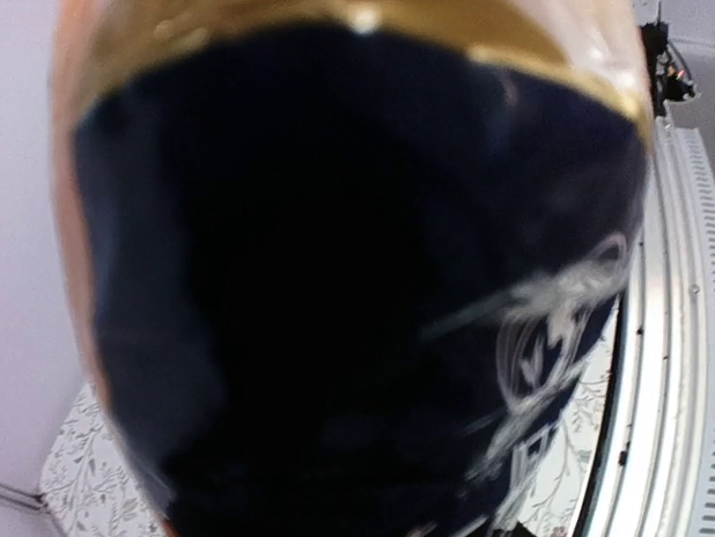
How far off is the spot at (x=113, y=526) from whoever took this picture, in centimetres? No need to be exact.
About 37 centimetres
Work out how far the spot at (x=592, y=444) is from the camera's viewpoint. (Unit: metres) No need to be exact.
About 0.27 metres
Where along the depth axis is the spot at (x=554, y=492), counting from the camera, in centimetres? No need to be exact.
About 26 centimetres
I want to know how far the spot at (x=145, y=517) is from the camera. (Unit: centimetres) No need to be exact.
About 36 centimetres
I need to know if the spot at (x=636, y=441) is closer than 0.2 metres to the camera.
No
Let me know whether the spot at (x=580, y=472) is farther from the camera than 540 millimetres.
No
